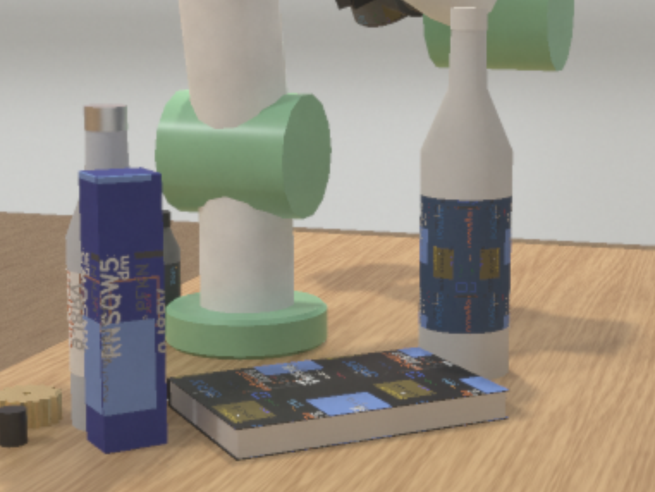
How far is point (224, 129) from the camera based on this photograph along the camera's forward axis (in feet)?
4.084

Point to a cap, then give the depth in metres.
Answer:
(12, 425), 1.025 metres

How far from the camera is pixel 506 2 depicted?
1.308 m

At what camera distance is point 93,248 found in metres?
0.993

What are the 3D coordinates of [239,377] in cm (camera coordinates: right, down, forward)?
(-6.6, 10.0, 111.6)

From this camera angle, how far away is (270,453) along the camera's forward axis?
1.002 metres

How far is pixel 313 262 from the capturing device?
169.8 centimetres

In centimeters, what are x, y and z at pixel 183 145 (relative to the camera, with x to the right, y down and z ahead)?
(-12.2, -8.6, 125.7)

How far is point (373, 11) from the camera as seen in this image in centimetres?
155.7

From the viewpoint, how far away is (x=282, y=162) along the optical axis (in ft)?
4.017

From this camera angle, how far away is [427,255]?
1.182 m
